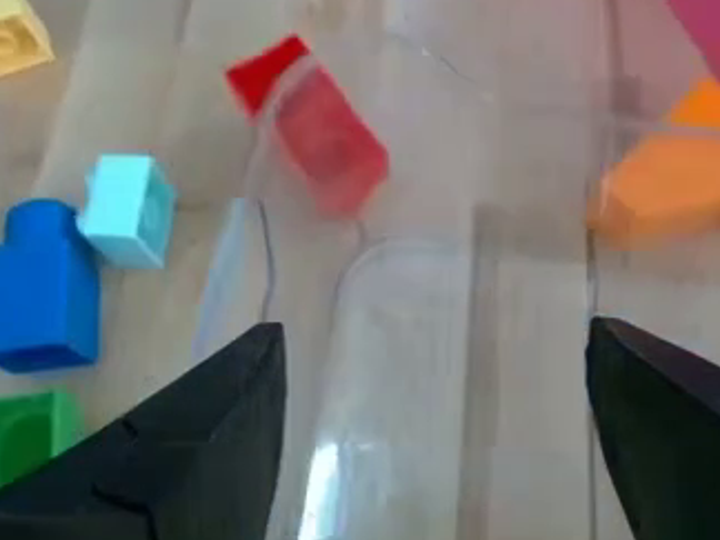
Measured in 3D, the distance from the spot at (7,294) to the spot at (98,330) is 3.6 cm.
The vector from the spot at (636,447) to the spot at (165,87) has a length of 26.8 cm.
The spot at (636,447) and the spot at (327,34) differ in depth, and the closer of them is the spot at (636,447).
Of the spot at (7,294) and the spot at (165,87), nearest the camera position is the spot at (7,294).
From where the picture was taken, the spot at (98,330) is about 27.0 cm away.
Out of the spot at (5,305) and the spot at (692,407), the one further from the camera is the spot at (5,305).
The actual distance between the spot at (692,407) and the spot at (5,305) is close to 22.7 cm.
